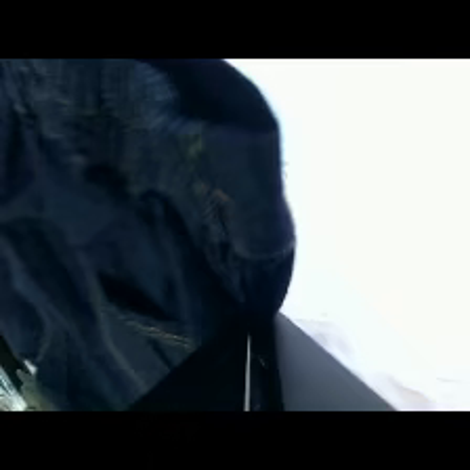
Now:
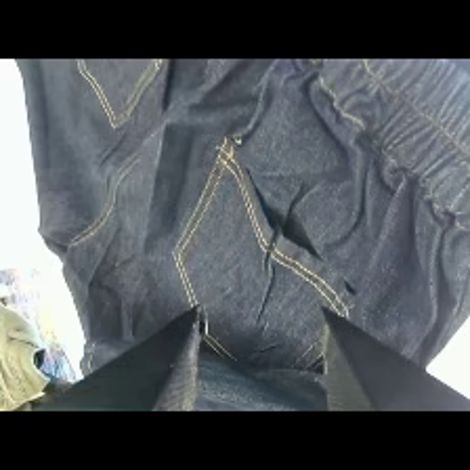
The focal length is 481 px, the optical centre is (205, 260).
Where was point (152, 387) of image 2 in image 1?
on the gripper
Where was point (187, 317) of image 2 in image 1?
on the gripper
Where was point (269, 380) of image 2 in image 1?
out of view
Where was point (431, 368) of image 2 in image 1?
out of view
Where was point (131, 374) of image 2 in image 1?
on the gripper
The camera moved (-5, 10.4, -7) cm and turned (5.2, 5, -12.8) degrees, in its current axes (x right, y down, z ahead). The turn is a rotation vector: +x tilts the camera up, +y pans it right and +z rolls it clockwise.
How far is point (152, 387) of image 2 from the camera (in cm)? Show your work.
In image 1: it moves with the camera, so can't triangulate
Depth ~ 10.9 cm
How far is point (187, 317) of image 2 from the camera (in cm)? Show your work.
In image 1: it moves with the camera, so can't triangulate
Depth ~ 15.2 cm
